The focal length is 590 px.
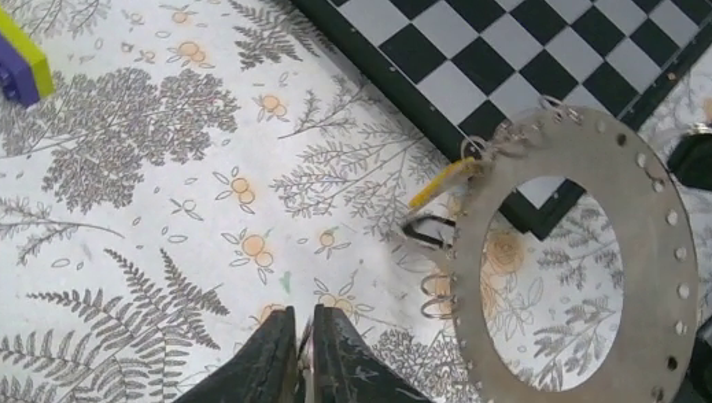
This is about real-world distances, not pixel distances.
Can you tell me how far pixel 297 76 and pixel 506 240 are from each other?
16.9 centimetres

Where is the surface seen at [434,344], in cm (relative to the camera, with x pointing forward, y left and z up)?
(33.3, -4.4, -8.1)

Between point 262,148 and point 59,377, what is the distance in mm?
166

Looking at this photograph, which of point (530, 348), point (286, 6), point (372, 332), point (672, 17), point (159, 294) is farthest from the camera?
point (672, 17)

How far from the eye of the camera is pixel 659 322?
0.626 feet

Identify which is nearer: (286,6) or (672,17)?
(286,6)

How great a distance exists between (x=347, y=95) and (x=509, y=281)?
15.5cm

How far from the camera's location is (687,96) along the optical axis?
1.618ft

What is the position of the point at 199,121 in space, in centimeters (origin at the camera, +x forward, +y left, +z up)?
(34.3, 9.2, 4.7)

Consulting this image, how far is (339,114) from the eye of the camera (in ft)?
1.238

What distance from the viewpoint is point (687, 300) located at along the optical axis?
0.604ft

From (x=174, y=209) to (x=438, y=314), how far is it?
160 mm

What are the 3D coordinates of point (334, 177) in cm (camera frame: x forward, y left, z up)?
(35.7, 1.4, 1.4)

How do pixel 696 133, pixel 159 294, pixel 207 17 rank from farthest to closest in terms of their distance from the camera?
pixel 207 17 → pixel 159 294 → pixel 696 133

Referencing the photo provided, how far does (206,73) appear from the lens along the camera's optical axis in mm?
359

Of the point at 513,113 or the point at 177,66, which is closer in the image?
the point at 177,66

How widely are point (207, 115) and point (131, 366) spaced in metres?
0.151

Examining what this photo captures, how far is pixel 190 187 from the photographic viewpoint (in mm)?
325

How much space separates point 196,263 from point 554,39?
299mm

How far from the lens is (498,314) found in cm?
35.4

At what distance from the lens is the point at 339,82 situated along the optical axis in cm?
38.8

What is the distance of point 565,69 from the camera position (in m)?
0.429

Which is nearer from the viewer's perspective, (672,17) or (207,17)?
(207,17)
